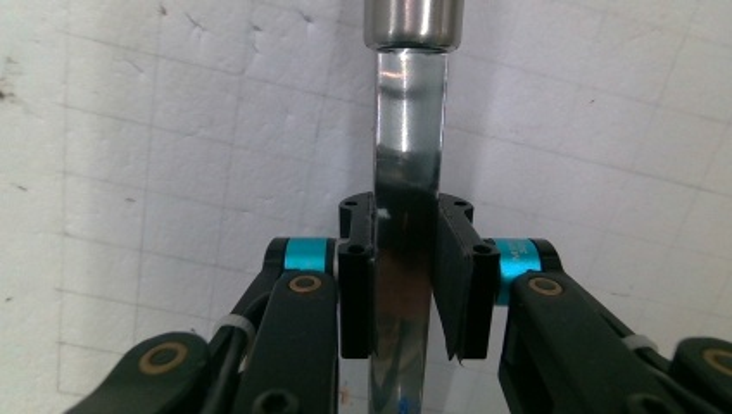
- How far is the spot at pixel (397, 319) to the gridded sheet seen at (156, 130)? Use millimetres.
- 88 millimetres
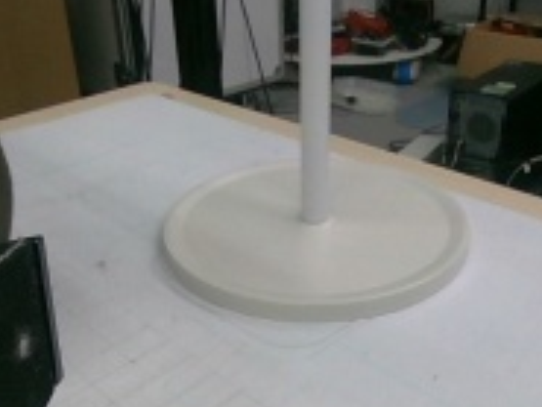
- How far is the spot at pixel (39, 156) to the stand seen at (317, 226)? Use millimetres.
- 304 millimetres
